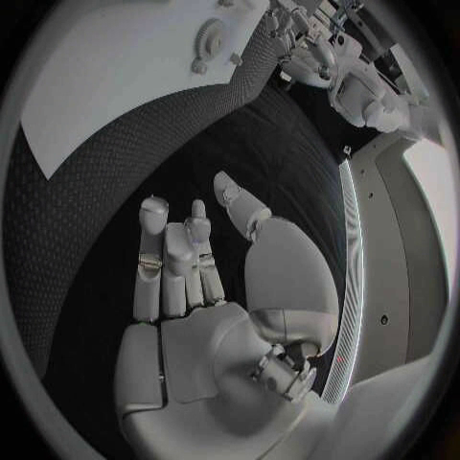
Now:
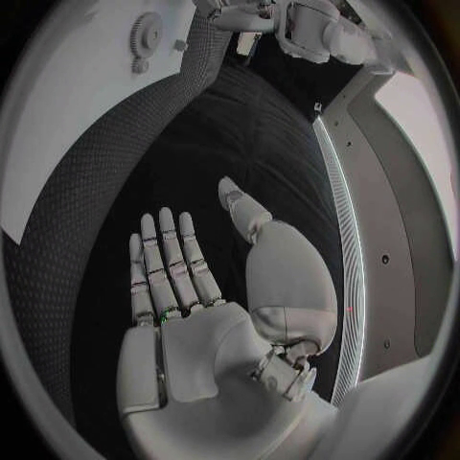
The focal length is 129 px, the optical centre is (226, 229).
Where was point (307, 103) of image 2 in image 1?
[337, 143]
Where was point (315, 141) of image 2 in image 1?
[339, 183]
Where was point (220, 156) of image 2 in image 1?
[247, 171]
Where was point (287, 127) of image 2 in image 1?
[315, 163]
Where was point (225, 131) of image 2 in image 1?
[256, 149]
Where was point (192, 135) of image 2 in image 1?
[224, 142]
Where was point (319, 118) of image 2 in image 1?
[347, 161]
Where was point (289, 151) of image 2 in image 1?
[312, 187]
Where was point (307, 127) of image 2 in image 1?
[333, 167]
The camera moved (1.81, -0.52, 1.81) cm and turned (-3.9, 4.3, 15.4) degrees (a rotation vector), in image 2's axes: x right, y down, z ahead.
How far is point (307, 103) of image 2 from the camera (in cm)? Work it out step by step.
Match in image 1: (337, 143)
Lens distortion: too large to triangulate
Depth by eye: about 148.8 cm
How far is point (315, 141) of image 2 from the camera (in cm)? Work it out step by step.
Match in image 1: (339, 183)
Lens distortion: too large to triangulate
Depth by eye: about 135.0 cm
